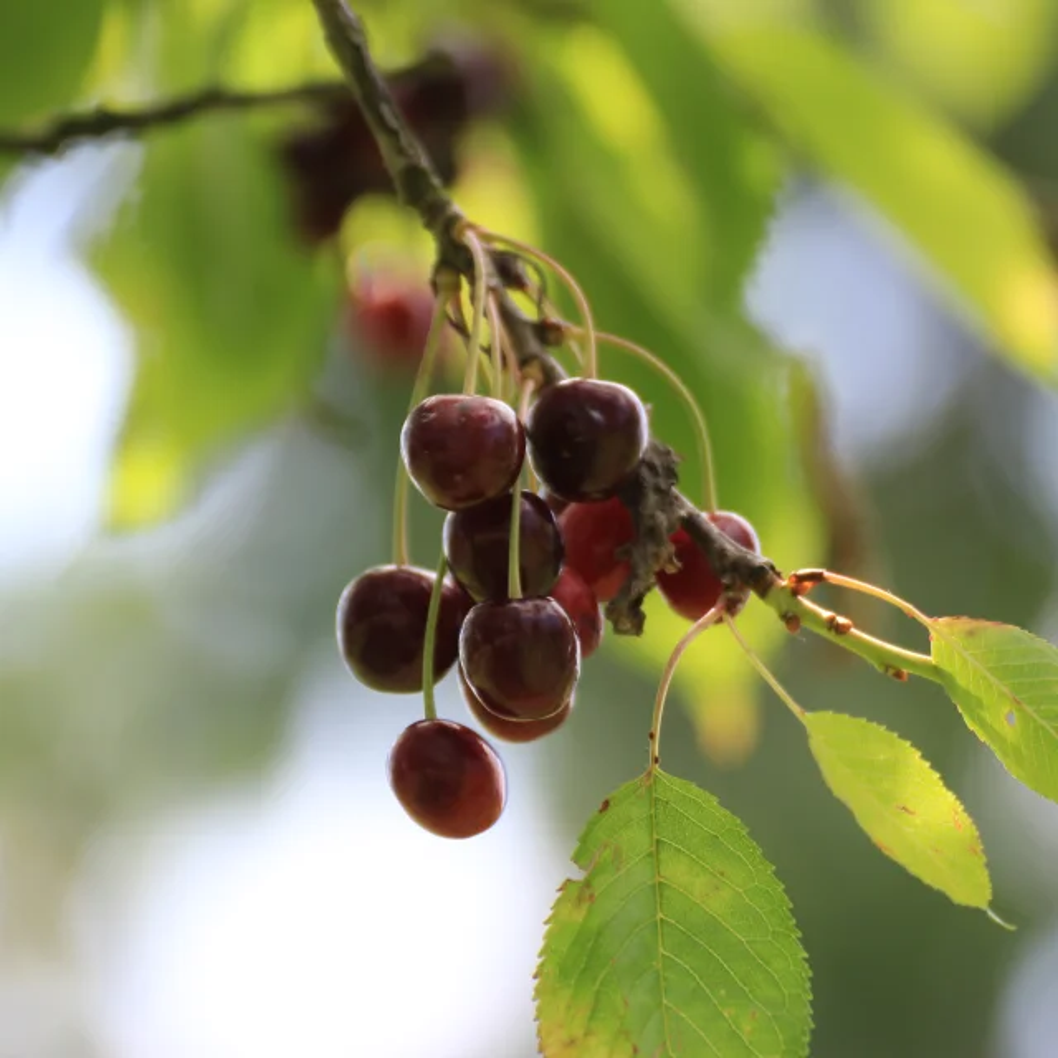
1. Give me the depth of the serrated leaf at (901,804).
(A) 6 in (B) 10 in
B
2. How far into the scene is the cherry stem at (414,402), counting from the camera?
(A) 19 in (B) 11 in
B
3. What's the camera's distance to point (1030,645)?
(A) 4 in (B) 10 in
B
4. Which is at a greater distance from the camera, point (761,440) or point (645,847)?
(A) point (645,847) (B) point (761,440)
B
5. Say the depth of the cherry at (397,627).
(A) 23 in (B) 95 in (C) 11 in (D) 47 in
C
